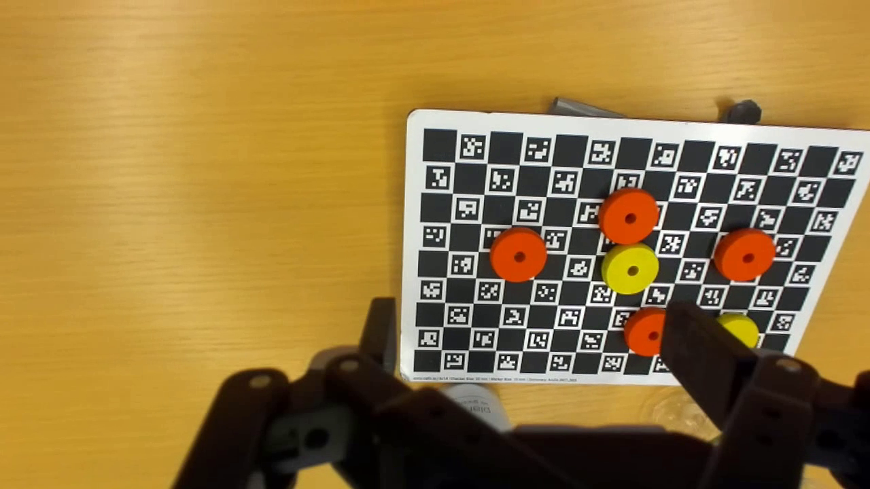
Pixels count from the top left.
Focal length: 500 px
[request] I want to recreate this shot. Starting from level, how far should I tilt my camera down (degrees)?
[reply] 70
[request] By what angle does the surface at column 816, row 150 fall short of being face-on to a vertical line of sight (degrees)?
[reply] 5
